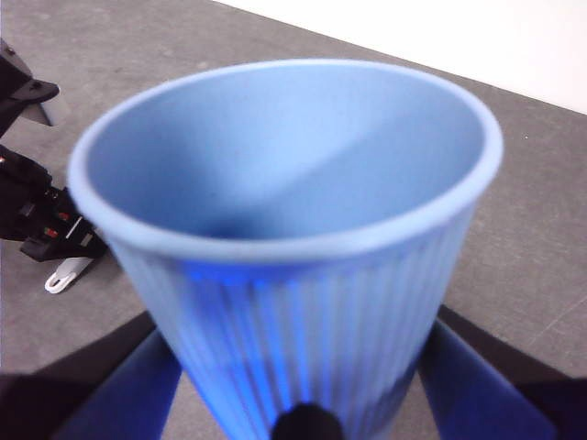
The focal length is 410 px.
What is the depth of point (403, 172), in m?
0.104
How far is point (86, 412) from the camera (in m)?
0.071
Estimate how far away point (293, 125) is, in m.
0.114
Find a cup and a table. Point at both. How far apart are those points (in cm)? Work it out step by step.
Cup: pixel (294, 229), depth ~ 13.2 cm
Table: pixel (514, 256), depth ~ 44.8 cm
Offset in the image plane ~ 23.4 cm
Depth offset = 44.8 - 13.2 = 31.6 cm
Distance = sqrt(offset in the image plane**2 + depth offset**2) = sqrt(23.4**2 + 31.6**2) = 39.3 cm
